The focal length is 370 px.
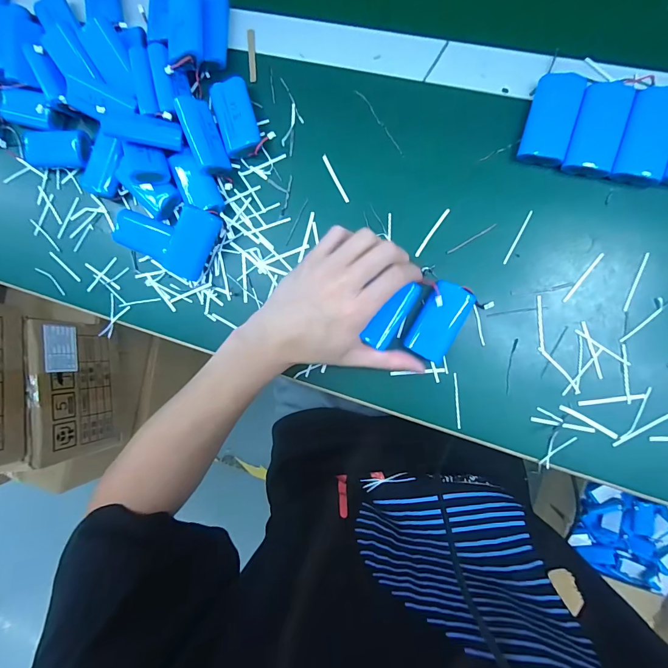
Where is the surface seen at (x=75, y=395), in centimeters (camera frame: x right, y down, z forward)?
(-39.9, 9.5, 57.4)

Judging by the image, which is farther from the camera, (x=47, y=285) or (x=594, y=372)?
(x=47, y=285)

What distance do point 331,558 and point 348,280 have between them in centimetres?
24.2

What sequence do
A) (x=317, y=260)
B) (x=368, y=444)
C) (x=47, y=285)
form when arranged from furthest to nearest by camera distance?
(x=368, y=444), (x=47, y=285), (x=317, y=260)

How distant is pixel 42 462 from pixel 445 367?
0.565m

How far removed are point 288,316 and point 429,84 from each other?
0.248 m

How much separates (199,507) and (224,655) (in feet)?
3.295

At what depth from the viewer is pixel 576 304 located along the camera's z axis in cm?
31.9

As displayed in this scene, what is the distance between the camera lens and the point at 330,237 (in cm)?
31.7

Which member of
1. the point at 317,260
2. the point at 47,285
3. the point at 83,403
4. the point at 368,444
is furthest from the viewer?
the point at 83,403

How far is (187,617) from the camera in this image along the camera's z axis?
0.875ft

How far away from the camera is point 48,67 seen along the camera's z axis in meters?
0.375

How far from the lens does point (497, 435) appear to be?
0.332 meters

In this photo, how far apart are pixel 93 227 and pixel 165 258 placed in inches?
4.15

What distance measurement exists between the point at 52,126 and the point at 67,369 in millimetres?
340

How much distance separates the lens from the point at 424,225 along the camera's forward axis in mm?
342

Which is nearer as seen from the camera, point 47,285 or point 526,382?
point 526,382

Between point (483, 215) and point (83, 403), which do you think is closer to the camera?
point (483, 215)

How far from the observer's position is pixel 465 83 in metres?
0.332

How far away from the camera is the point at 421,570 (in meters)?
0.324

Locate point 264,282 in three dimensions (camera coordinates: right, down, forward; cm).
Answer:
(-7.0, -5.1, 37.3)

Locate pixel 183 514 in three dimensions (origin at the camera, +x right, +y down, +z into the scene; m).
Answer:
(-0.437, 0.525, 1.080)

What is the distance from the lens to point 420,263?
13.53 inches
